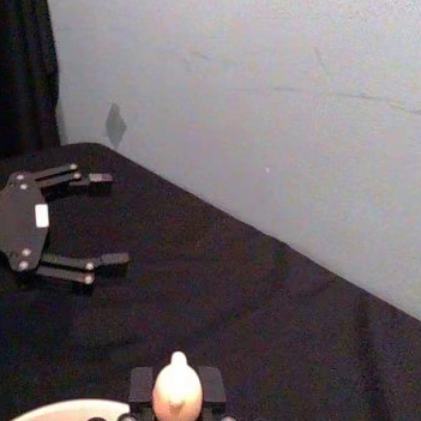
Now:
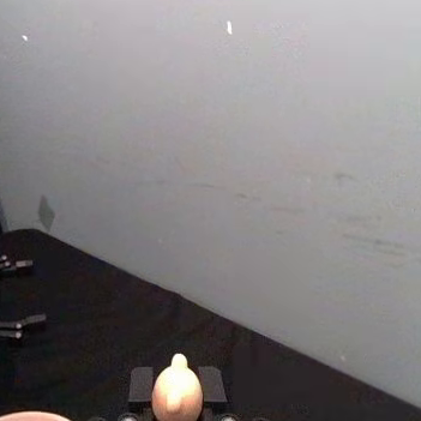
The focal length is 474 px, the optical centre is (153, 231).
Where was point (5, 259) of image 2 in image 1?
[74, 169]
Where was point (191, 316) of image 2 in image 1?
[303, 273]
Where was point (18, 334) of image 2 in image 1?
[89, 278]
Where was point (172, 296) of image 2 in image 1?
[274, 244]
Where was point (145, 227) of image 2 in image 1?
[250, 150]
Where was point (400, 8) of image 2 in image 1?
out of view
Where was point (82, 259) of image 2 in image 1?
[156, 185]
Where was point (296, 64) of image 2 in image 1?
out of view
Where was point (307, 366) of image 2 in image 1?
out of view
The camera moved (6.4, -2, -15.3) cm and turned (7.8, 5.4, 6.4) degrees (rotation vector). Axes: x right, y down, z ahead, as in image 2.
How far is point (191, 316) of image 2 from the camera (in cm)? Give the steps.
Match in image 1: (303, 273)
Lens distortion: small
With the camera's turn undone = (303, 273) rotated by (-7.8, -5.4, -6.4) degrees = (265, 323)
Parallax in x = 265 - 191 = 74 px
Pixels from centre = 265 - 153 = 112 px
Depth = (focal length * move right - pixels from centre * move ahead) / parallax = (474 * 6.4 - 112 * (-15.3)) / 74 = (3033.6 - (-1713.6)) / 74 = 4747.2 / 74 = 64.2 cm
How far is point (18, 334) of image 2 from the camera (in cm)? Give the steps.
Match in image 1: (89, 278)
Lens distortion: small
With the camera's turn undone = (89, 278) rotated by (-7.8, -5.4, -6.4) degrees = (50, 356)
Parallax in x = 50 - 18 = 32 px
Pixels from centre = 50 - 153 = -103 px
Depth = (focal length * move right - pixels from centre * move ahead) / parallax = (474 * 6.4 - (-103) * (-15.3)) / 32 = (3033.6 - 1575.9) / 32 = 1457.7 / 32 = 45.6 cm
